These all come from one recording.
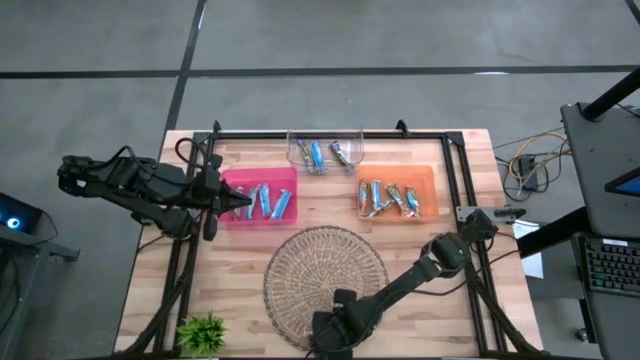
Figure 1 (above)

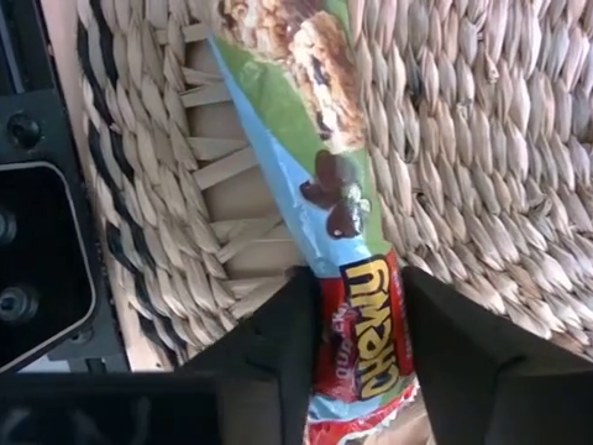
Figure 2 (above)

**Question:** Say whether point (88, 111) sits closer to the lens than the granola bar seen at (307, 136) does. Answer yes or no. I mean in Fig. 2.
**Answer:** No.

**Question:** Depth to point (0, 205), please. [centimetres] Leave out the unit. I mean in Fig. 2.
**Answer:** 9.3

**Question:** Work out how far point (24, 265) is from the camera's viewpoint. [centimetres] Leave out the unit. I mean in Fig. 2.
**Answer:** 9.7

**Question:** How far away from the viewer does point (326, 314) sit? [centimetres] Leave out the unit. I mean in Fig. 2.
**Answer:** 8.9

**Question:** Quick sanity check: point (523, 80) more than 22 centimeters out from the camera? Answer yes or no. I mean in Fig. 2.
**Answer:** No.

